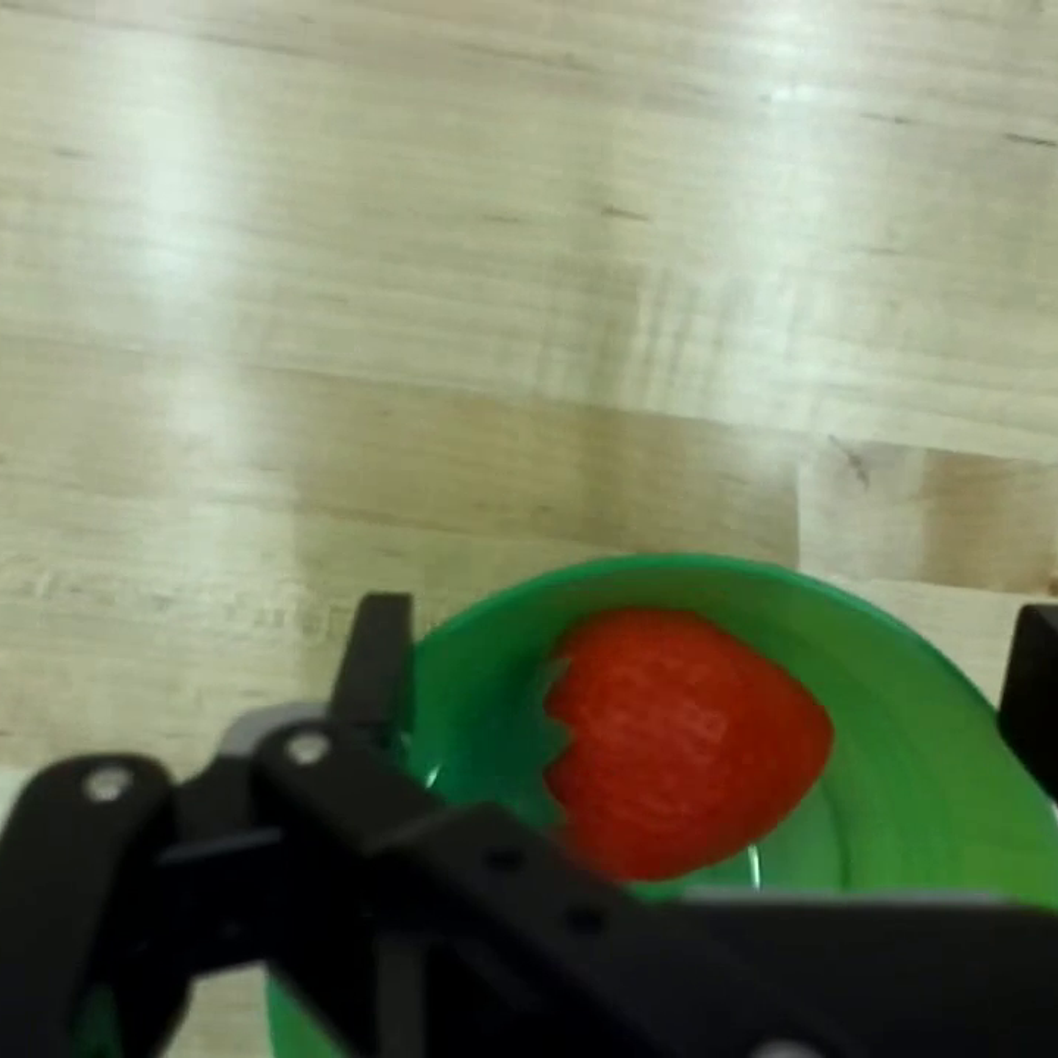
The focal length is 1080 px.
Give me the width of the red strawberry, please.
4.8 cm

i need the depth for the red strawberry
18.0 cm

